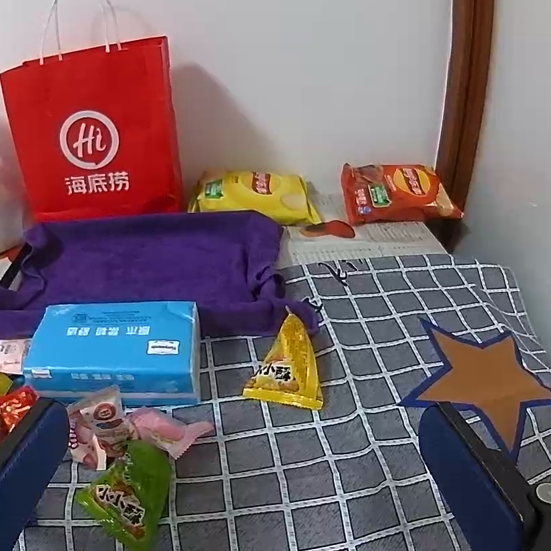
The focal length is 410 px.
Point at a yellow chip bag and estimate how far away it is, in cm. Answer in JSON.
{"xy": [257, 194], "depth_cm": 59.4}
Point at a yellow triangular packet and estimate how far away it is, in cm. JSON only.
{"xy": [287, 375], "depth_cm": 35.0}
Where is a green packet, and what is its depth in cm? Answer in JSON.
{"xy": [130, 498], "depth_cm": 25.0}
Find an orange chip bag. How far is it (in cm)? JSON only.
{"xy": [397, 194], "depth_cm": 60.8}
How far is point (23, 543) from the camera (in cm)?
23.7
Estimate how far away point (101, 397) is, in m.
0.231
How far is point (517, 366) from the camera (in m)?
0.366
